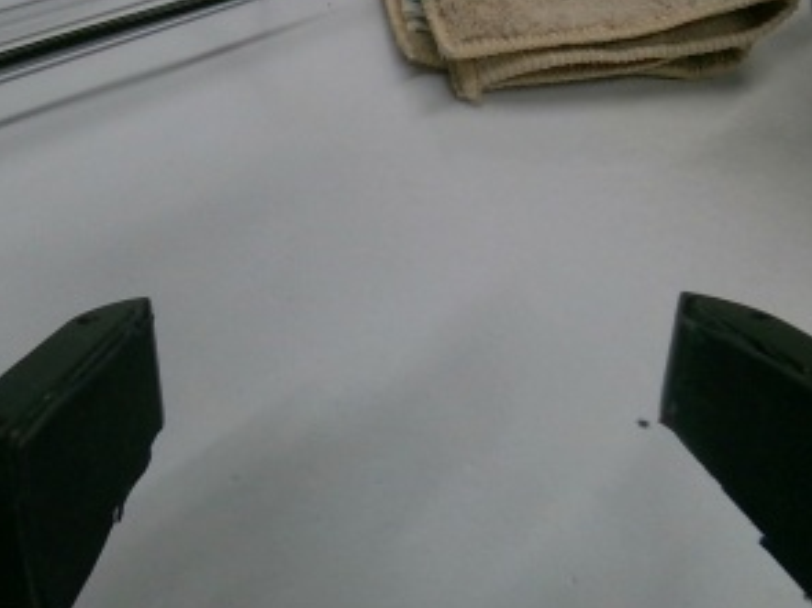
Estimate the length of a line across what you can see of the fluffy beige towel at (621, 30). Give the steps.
Actual size ≈ 13.3 cm
Edges: (394, 30), (769, 30)
Size in pixels = 769 - 394 = 375 px
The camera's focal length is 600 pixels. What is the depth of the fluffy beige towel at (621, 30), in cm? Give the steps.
Distance from the camera = focal length * actual size / size in pixels = 600 * 13.3 / 375 = 21.3 cm
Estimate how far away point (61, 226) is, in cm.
15.6
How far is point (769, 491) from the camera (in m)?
0.072
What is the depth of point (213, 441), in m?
0.127
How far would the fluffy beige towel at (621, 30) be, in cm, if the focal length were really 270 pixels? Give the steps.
Distance from the camera = focal length * actual size / size in pixels = 270 * 13.3 / 375 = 9.6 cm
